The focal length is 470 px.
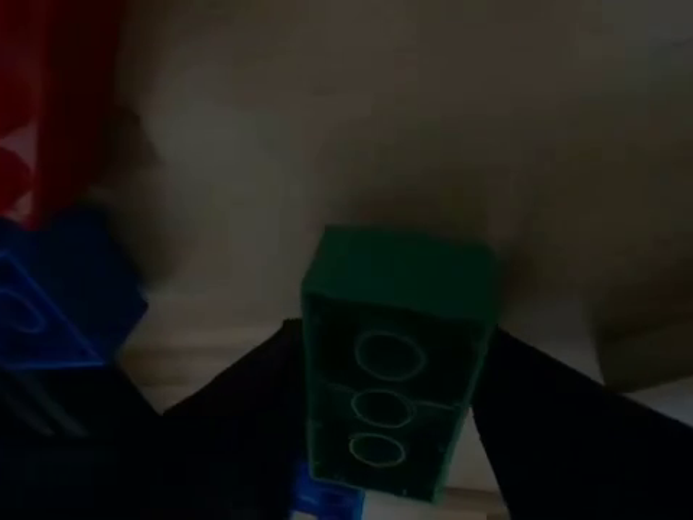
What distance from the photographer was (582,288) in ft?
0.297

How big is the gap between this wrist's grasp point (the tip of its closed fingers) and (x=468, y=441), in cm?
4.2

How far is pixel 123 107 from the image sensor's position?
0.086m

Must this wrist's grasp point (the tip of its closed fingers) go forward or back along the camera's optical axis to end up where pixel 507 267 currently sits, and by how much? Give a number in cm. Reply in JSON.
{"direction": "back", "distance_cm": 1.8}

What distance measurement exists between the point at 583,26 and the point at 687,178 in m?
0.031

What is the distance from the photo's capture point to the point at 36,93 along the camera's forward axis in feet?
0.221

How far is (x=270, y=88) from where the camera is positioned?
0.259 ft

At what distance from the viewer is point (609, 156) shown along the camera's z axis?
74 millimetres

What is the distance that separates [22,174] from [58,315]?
0.032m

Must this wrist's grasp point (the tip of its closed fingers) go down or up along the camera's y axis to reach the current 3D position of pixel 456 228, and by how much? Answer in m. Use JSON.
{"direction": "up", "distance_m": 0.026}

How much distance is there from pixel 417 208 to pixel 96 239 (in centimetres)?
7.0

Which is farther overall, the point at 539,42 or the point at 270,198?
the point at 270,198

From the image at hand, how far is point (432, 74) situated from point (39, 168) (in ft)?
0.210

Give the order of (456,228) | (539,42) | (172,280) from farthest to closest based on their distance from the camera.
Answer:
1. (172,280)
2. (456,228)
3. (539,42)

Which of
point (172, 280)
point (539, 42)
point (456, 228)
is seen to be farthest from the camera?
point (172, 280)

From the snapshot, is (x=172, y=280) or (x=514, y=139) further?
(x=172, y=280)

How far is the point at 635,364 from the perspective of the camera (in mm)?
90

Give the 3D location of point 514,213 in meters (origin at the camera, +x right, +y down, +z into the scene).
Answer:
(0.030, -0.008, 0.084)

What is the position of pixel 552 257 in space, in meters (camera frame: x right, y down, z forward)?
(0.039, 0.000, 0.088)

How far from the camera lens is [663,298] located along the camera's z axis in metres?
0.088

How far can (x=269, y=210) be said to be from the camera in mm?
94

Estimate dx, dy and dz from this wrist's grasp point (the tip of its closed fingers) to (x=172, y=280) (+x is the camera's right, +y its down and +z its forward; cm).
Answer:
(-5.3, -1.5, 0.3)

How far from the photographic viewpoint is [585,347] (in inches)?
3.92

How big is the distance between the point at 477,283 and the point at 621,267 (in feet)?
0.097

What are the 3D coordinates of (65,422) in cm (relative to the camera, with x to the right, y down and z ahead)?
(-8.4, 4.9, 13.9)

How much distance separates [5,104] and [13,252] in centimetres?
3.1
